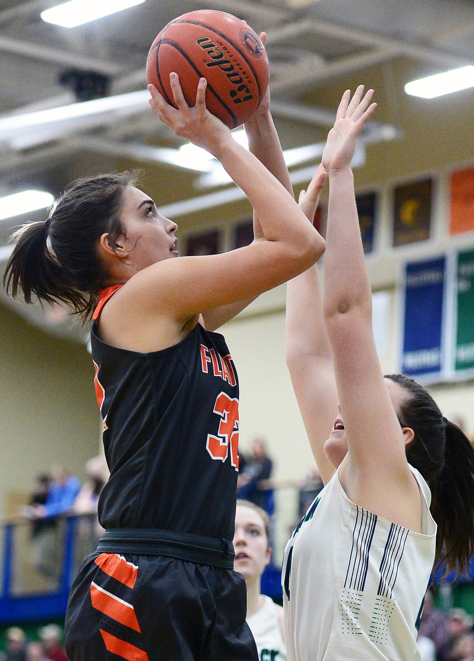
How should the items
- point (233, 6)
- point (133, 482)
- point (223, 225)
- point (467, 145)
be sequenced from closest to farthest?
point (133, 482) → point (233, 6) → point (467, 145) → point (223, 225)

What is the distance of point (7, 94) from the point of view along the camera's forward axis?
44.3 ft

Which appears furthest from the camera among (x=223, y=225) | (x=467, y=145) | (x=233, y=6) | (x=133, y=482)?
(x=223, y=225)

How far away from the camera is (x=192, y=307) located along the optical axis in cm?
258

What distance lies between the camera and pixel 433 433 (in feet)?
9.86

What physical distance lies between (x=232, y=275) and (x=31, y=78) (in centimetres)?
1131

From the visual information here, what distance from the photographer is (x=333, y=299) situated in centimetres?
278

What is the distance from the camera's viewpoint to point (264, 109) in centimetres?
306

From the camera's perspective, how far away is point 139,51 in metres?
12.7

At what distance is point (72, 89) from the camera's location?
42.8 ft

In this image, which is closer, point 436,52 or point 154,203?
point 154,203

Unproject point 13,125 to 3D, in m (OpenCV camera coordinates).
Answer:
(-2.70, -2.47, 12.50)

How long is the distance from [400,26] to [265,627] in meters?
8.89

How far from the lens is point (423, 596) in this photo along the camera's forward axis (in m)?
2.84

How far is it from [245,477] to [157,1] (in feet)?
19.3

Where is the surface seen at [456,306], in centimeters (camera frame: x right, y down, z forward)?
(289, -31, 1366)

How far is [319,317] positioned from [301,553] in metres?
0.92

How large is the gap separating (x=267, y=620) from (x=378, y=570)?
2102 mm

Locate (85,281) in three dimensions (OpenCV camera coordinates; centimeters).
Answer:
(-41, -13, 283)

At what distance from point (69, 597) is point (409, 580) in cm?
90

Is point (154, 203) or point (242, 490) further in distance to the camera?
point (242, 490)

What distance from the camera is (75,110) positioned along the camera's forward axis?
12.5 m

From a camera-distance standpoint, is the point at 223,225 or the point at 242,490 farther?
the point at 223,225
